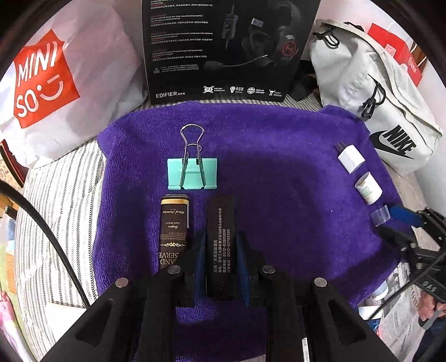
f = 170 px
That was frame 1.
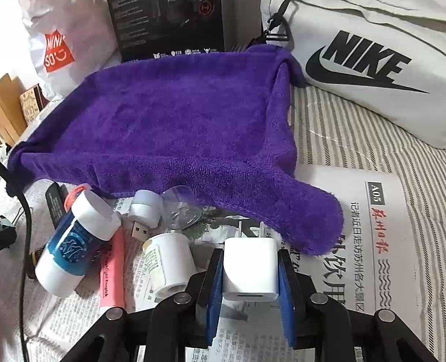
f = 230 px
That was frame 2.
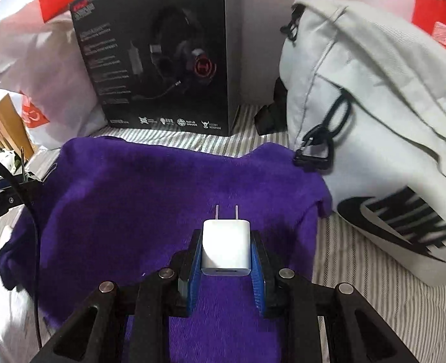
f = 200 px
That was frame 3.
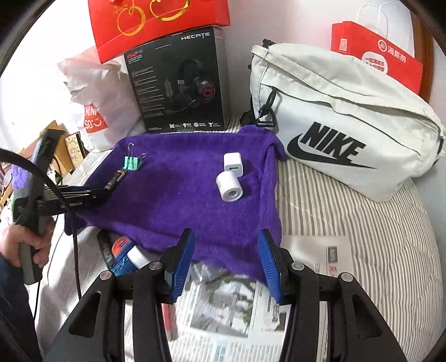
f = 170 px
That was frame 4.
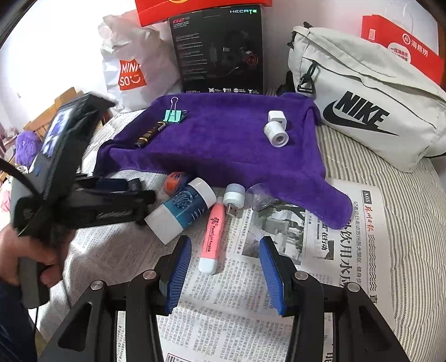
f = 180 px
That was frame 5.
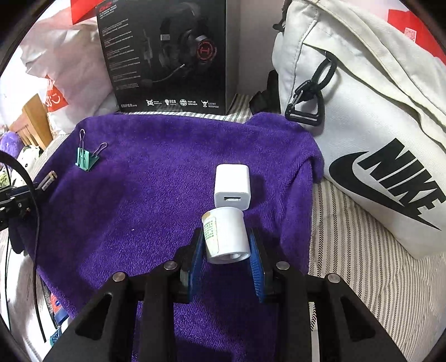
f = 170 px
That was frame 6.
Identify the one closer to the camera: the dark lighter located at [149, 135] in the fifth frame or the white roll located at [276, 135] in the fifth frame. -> The white roll.
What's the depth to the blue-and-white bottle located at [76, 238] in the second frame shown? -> 116 millimetres.
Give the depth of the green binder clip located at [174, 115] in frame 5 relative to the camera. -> 347 millimetres.
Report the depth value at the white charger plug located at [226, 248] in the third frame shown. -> 101 millimetres.
